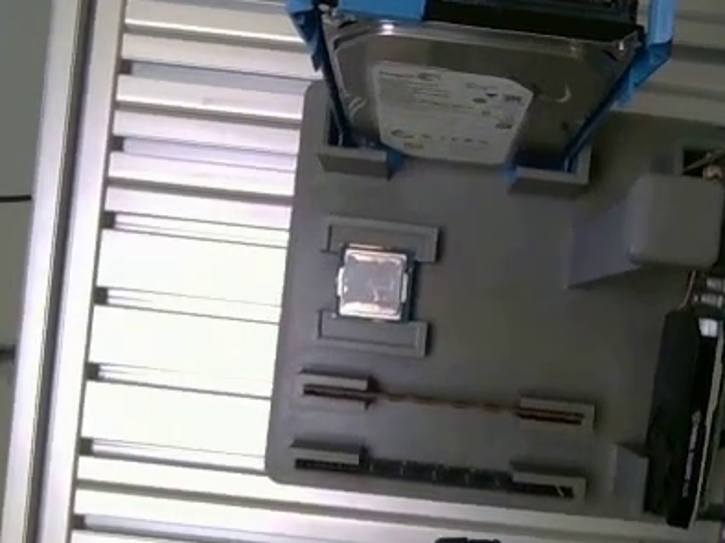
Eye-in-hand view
What's the z-distance of the processor chip located at (374, 275) from the camera? In inches, please.

14

Determine whether the processor chip located at (374, 275) is wider than 0.97 inches. True or false?

true

